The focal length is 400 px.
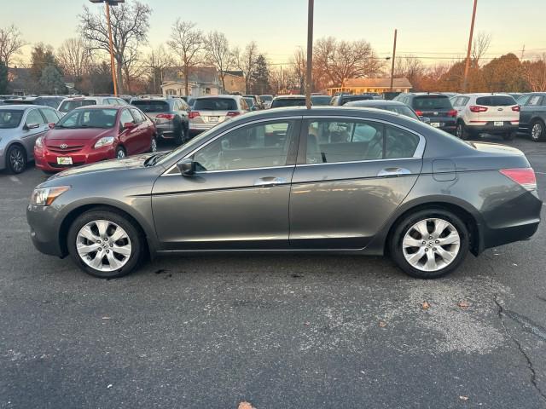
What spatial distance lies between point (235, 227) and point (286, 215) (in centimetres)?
48

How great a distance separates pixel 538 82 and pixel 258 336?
47324 millimetres

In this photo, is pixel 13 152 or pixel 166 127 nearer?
pixel 13 152

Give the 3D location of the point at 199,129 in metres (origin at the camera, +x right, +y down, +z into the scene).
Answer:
(-2.30, -2.35, 12.60)

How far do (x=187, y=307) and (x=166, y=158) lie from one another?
4.71 feet

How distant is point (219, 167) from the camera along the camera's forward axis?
3764mm

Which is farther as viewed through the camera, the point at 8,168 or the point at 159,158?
the point at 8,168

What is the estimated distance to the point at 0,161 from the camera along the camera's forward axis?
8.99m

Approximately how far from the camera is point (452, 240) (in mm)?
3762

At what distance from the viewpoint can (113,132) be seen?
887cm

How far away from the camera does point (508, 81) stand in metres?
43.3

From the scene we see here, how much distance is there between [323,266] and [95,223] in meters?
2.27

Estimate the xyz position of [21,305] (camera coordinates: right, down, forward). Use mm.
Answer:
(-2136, 859, 3438)

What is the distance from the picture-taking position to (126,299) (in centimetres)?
352

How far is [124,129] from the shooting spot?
933cm

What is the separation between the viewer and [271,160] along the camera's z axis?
12.3 feet

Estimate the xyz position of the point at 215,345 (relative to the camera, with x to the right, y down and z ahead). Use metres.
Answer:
(-0.41, 1.00, 2.86)

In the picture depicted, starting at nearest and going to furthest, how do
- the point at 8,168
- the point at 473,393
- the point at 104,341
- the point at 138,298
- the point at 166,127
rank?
1. the point at 473,393
2. the point at 104,341
3. the point at 138,298
4. the point at 8,168
5. the point at 166,127

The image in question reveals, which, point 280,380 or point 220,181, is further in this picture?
point 220,181

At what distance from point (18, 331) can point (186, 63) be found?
51123 millimetres

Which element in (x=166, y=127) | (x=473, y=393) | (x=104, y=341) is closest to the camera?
(x=473, y=393)

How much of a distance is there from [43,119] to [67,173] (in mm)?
7928

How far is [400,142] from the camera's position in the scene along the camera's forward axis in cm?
376
